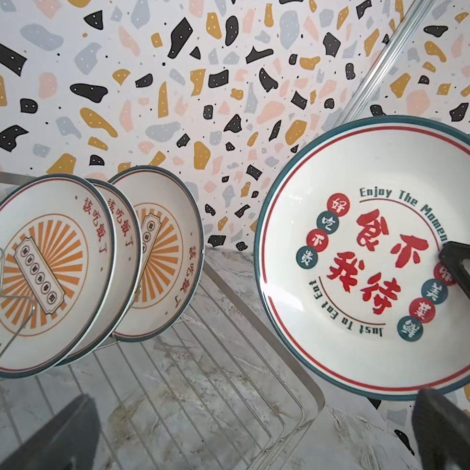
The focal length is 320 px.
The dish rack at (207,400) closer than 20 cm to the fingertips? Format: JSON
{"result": false}
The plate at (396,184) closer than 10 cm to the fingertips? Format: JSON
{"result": false}
